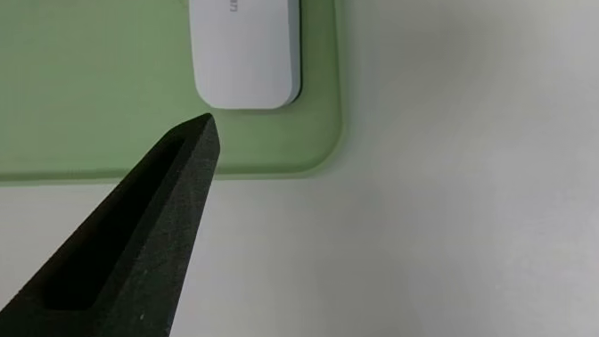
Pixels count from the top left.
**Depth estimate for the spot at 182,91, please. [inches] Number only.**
15.1

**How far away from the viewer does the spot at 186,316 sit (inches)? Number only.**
15.8

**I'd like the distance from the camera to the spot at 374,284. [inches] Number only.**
13.7

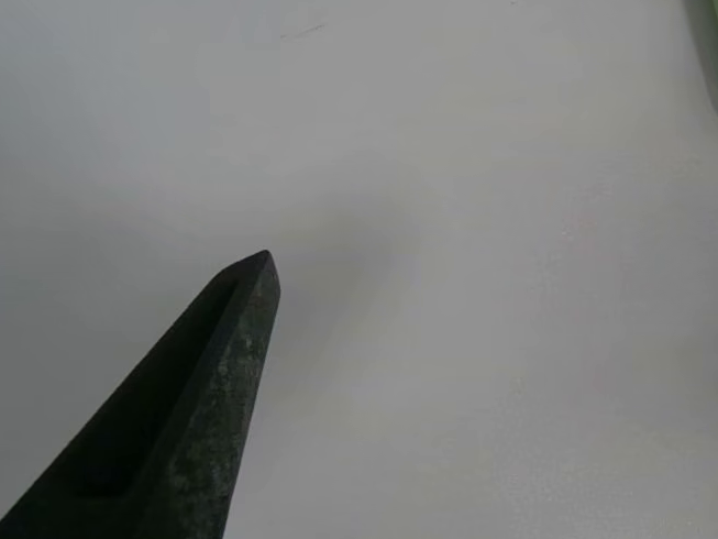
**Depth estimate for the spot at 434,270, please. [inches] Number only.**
10.3

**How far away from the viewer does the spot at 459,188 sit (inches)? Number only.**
10.3

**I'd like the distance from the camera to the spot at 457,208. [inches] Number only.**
10.3

